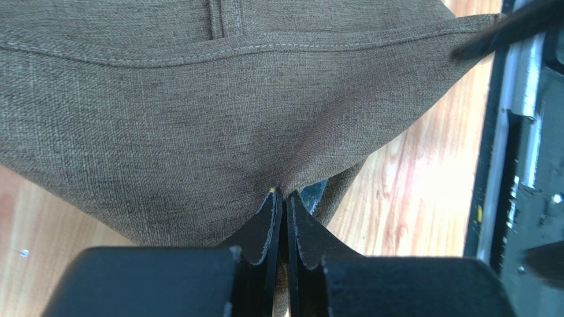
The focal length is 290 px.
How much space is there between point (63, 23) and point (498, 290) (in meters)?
0.173

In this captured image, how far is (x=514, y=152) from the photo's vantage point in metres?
0.225

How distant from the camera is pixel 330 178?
0.532ft

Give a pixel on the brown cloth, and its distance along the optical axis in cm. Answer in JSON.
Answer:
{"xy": [198, 119], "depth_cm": 14.0}

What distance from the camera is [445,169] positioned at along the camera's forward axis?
0.655ft

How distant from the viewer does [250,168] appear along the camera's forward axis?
147mm

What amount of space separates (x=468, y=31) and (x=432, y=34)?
2.0 centimetres

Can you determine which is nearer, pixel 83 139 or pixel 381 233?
pixel 83 139

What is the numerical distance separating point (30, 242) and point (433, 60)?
0.695 ft

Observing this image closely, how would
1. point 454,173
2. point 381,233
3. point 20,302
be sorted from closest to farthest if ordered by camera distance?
1. point 20,302
2. point 381,233
3. point 454,173

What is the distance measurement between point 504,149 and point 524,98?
0.150ft

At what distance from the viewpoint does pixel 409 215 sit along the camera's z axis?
18.8 centimetres

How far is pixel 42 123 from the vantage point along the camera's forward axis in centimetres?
11.7

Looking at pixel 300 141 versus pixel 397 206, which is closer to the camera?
pixel 300 141

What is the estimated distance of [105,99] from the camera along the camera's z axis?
0.418ft

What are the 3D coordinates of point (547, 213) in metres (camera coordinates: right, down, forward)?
(0.210, 0.042, 0.227)

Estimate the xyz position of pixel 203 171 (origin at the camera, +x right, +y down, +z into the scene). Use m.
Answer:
(-0.040, 0.005, 0.140)

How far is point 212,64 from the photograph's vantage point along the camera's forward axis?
142mm
